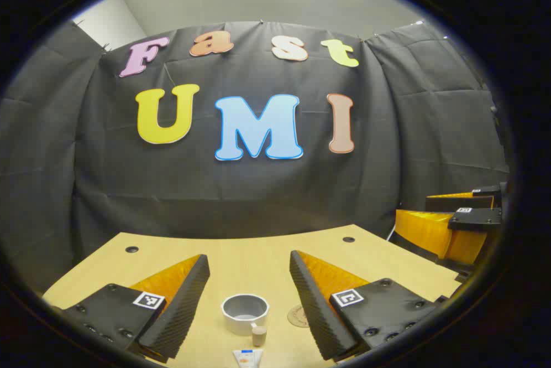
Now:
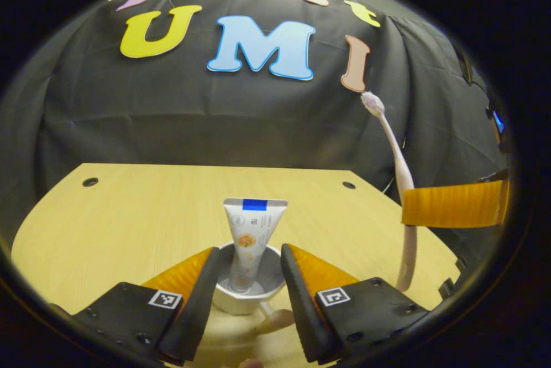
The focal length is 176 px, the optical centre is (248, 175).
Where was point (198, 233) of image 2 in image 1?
[217, 289]
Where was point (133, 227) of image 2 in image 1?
hidden
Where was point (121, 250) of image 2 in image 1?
hidden
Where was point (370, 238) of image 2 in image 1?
hidden
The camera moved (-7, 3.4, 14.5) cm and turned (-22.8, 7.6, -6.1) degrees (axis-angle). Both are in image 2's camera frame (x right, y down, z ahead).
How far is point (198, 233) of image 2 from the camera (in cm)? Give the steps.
In image 1: (217, 289)
Lens distortion: too large to triangulate
Depth by eye: about 32.2 cm
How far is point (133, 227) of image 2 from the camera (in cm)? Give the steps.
In image 1: hidden, so can't triangulate
Depth by eye: about 30.1 cm
